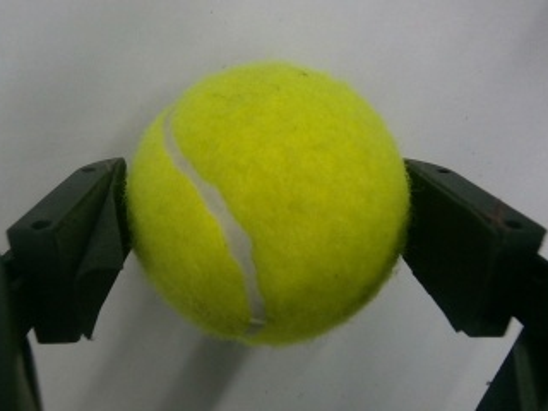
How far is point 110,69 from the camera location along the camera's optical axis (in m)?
0.12

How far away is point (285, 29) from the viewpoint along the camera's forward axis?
0.13 metres

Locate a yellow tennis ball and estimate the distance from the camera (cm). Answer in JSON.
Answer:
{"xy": [268, 201], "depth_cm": 6.8}

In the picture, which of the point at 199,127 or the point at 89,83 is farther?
the point at 89,83

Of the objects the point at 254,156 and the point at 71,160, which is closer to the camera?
the point at 254,156

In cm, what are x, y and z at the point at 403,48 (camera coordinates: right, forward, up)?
(4.7, 13.8, 5.7)

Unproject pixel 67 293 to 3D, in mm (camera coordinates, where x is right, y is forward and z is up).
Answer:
(-40, 69, -17)

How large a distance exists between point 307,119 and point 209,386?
0.11 m

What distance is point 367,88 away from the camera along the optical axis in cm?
13.7

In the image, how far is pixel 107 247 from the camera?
78 millimetres

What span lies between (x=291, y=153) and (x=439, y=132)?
0.317ft

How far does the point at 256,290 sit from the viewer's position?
0.233 feet

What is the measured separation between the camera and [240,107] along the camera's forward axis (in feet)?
0.24

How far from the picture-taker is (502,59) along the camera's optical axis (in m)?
0.15

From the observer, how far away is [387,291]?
14.6 cm

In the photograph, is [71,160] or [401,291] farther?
[401,291]

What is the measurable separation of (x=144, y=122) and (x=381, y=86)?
8.5 cm
